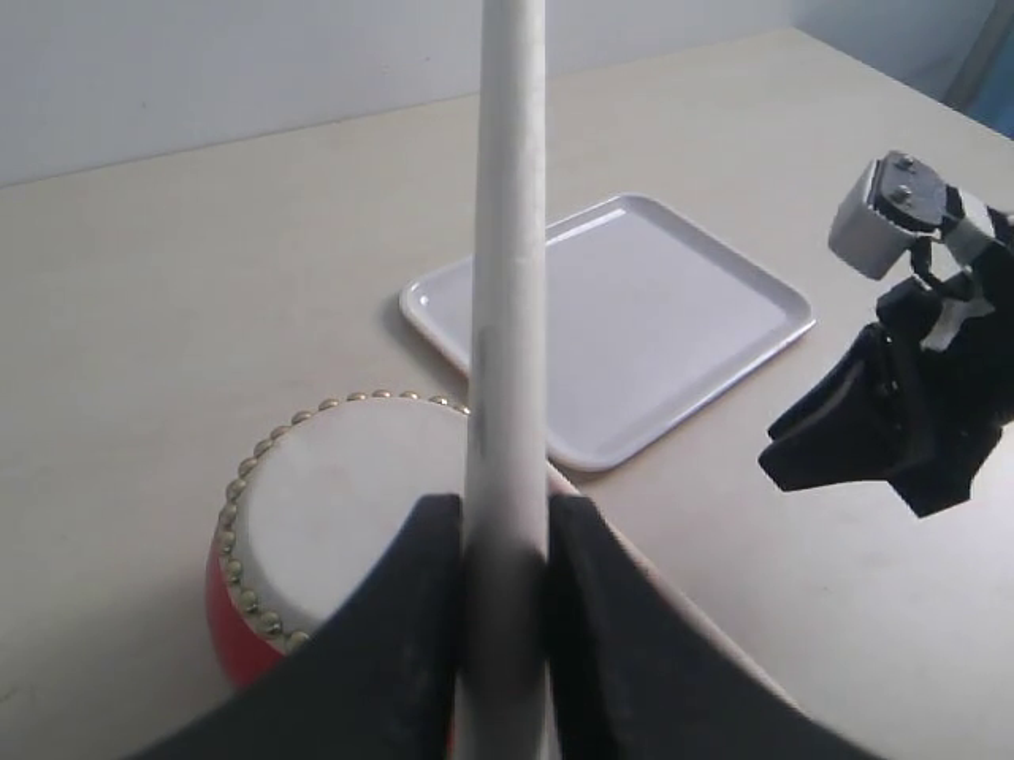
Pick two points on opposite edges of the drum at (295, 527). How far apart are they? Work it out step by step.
Real size ≈ 11.6 cm
Edge pixels: (207, 613), (432, 397)
Size in pixels = √((432 − 207)² + (613 − 397)²) = 312 px
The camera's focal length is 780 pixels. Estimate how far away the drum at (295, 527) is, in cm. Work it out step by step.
Distance from the camera = focal length × real size ÷ size in pixels = 780 × 11.6 ÷ 312 = 29.0 cm
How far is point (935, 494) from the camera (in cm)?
31.5
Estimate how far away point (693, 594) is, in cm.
39.8
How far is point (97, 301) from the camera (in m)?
0.50
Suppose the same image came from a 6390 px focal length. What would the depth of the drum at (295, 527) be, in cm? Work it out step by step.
Distance from the camera = focal length × real size ÷ size in pixels = 6390 × 11.6 ÷ 312 = 237.6 cm
